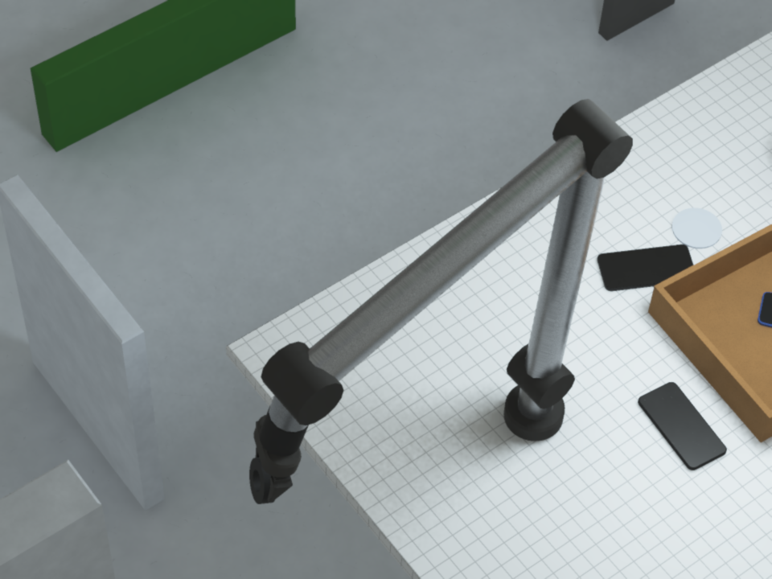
Tell me the distance from the viewpoint to the coaster near (696, 227). Round it.
=> 337 cm
Checking: how far is the spot at pixel (574, 158) from the phone near (642, 266)? Round it.
=> 78 cm
Checking: how far is the phone near (642, 266) from my camera right now? Round it.
=> 332 cm
Depth comparison between the spot at pixel (345, 347) and the spot at pixel (460, 446): which is farther?
=> The spot at pixel (460, 446)
Need depth of the spot at pixel (574, 248) from the camera. Round it.
=> 275 cm
